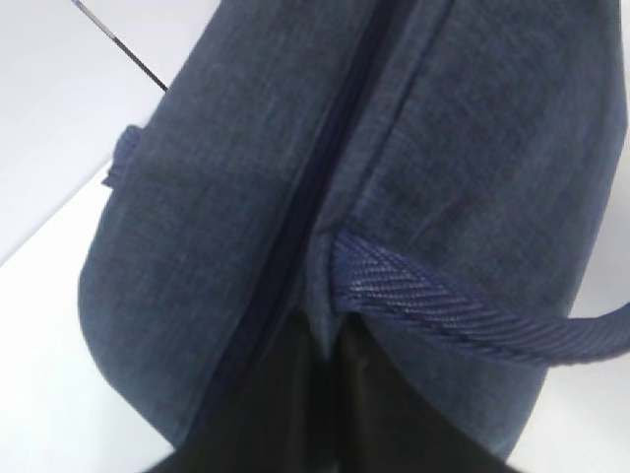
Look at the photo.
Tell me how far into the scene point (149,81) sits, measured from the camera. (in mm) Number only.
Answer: 403
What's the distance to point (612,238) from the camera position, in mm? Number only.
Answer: 260
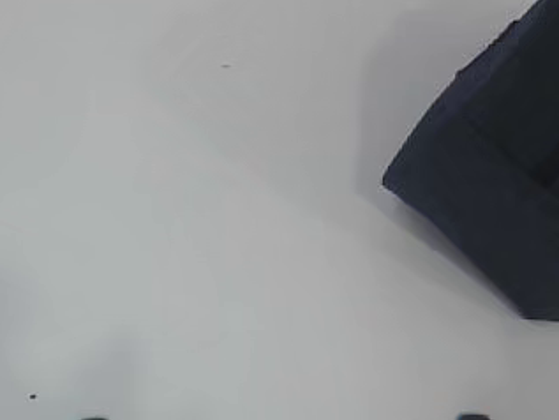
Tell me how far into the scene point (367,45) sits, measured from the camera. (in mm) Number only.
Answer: 581
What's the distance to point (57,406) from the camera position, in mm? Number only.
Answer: 383
